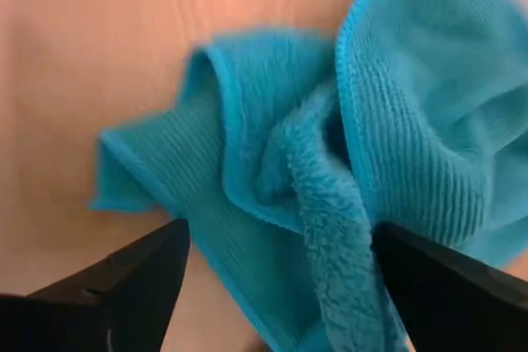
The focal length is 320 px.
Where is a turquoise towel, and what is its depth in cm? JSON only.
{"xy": [325, 137], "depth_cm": 10.3}
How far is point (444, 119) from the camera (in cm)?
11.3
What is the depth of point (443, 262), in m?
0.075
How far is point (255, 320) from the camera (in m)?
0.121
